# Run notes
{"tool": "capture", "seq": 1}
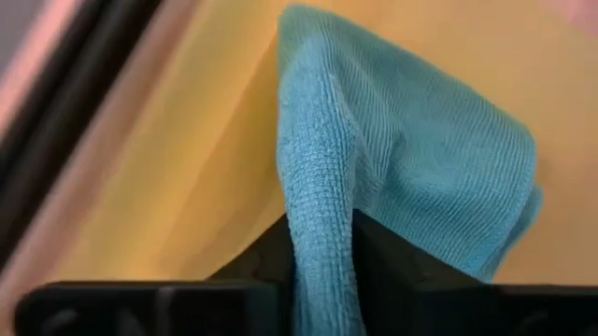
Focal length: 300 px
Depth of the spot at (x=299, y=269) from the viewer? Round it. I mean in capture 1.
Roughly 8 cm.

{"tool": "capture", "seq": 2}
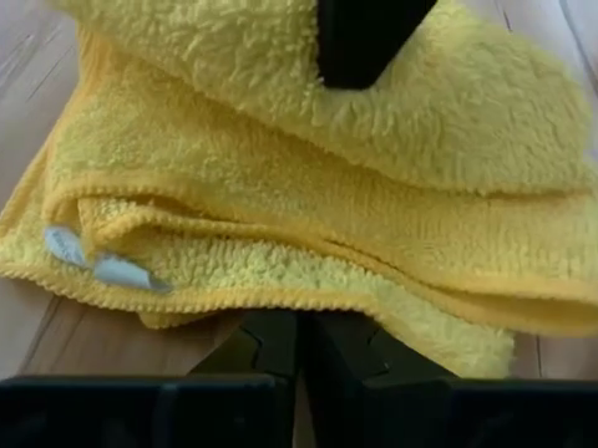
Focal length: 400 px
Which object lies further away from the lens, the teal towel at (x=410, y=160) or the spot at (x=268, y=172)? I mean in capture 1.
the spot at (x=268, y=172)

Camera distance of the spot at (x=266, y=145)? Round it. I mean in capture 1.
Approximately 16 cm.

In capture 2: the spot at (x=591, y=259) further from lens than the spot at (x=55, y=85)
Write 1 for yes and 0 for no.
0

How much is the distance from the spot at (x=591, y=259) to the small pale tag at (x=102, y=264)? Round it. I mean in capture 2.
It's about 11 cm.

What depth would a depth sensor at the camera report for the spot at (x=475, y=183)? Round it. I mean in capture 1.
14 cm or so.

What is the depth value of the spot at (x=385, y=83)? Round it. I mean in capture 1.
Estimated at 14 cm.

